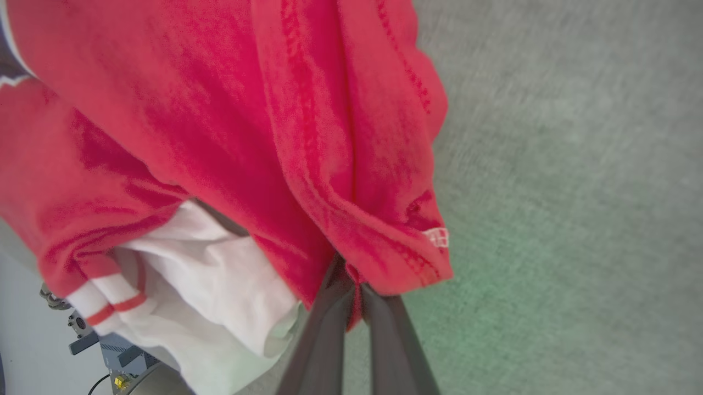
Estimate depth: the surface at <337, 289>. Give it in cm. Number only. 7.4
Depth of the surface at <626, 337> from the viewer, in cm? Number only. 9.1
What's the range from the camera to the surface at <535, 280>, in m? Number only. 0.092
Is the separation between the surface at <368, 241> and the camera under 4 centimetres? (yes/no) no
